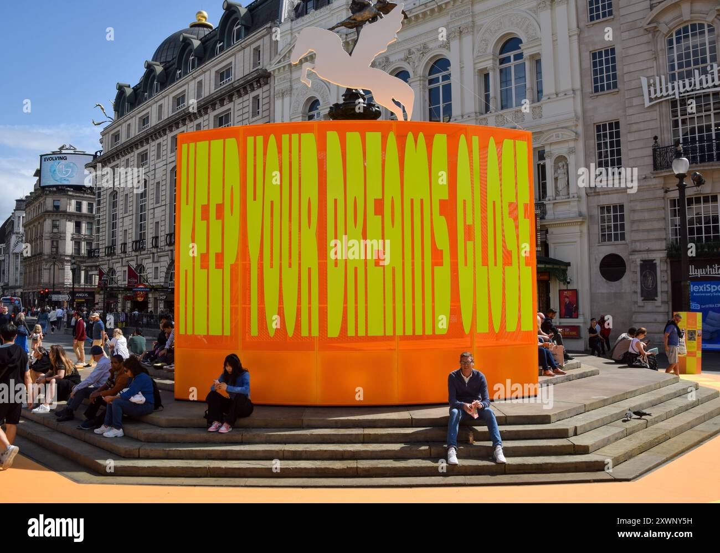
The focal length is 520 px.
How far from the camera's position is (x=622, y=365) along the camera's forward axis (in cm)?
1395

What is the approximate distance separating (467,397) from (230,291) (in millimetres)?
4341

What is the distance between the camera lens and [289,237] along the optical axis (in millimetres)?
8695

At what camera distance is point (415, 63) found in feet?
95.4

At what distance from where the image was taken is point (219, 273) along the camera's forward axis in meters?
9.05

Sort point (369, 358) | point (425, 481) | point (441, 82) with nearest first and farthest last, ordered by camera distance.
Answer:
point (425, 481), point (369, 358), point (441, 82)

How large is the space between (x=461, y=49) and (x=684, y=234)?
16977mm

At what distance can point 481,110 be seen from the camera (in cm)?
2659

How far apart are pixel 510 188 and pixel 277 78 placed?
29.9 metres

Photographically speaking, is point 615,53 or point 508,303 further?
point 615,53

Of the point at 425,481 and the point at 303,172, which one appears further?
the point at 303,172

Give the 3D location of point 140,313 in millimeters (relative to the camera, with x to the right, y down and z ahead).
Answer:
(-14175, 2360, 33594)

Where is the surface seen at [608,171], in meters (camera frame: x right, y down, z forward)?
(11.01, -4.65, 23.02)

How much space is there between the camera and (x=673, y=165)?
574 inches

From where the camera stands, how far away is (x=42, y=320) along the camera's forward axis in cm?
2509

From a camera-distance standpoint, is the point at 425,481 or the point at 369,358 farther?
the point at 369,358

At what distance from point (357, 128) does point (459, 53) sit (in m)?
21.4

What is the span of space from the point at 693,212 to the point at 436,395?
18365 millimetres

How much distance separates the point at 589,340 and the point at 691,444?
48.7ft

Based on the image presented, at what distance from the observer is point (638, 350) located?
1353 centimetres

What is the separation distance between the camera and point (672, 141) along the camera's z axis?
2152 centimetres

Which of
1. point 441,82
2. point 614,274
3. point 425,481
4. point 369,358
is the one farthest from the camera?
point 441,82
